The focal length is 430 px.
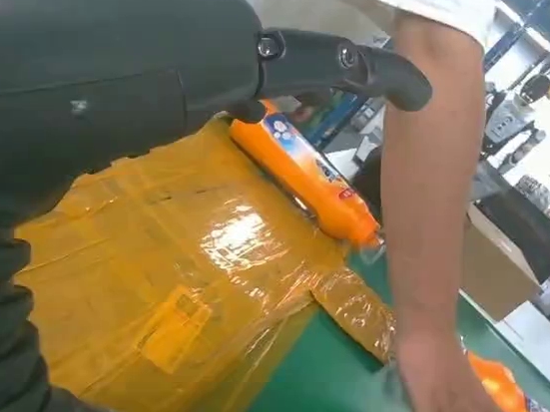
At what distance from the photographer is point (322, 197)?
2.004ft

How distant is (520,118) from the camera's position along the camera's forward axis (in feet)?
9.225

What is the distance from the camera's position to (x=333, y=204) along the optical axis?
1.990 feet

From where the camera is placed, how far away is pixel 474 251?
881 mm
